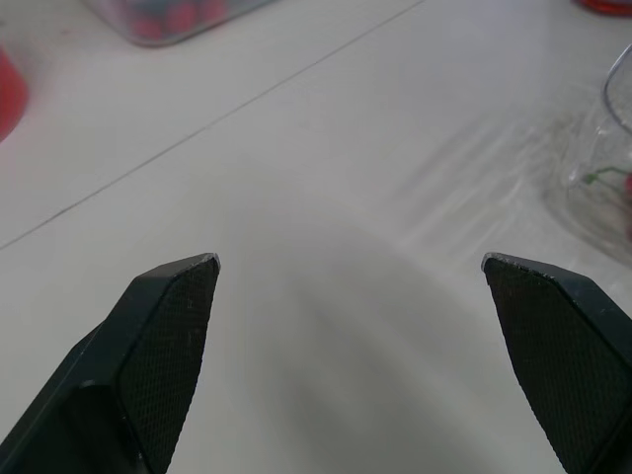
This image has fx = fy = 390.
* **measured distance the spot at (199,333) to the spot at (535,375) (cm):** 7.1
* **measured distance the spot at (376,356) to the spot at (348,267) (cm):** 5.7
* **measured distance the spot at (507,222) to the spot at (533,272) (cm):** 18.2
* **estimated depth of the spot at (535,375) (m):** 0.078
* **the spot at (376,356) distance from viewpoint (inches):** 7.3
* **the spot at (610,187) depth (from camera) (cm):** 26.0
